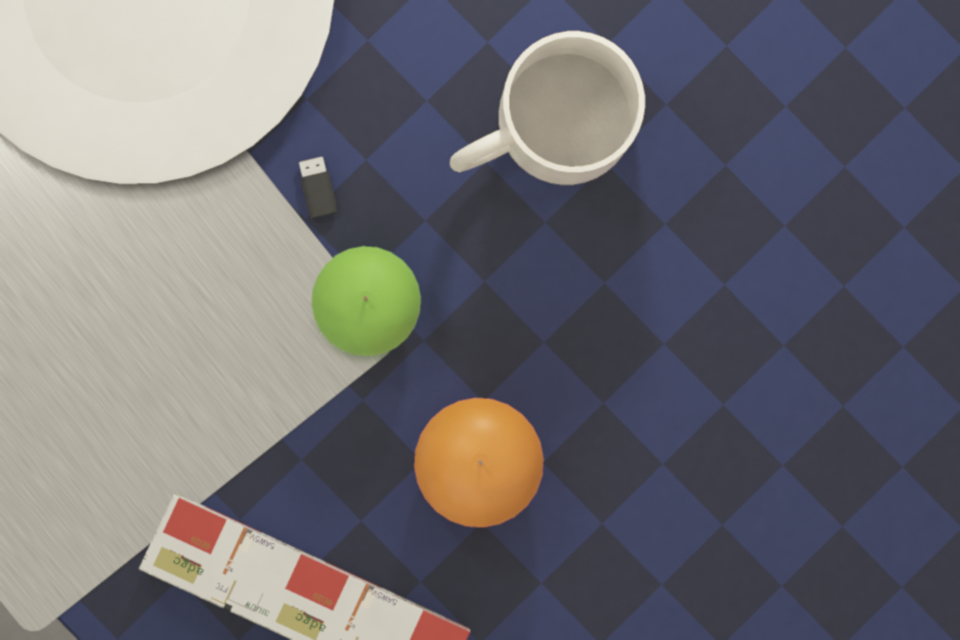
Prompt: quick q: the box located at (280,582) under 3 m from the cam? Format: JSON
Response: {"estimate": true}

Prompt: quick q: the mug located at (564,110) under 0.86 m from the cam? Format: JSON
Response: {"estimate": false}

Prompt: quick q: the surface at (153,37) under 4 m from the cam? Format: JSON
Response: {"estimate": true}

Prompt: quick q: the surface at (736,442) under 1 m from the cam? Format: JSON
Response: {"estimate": false}

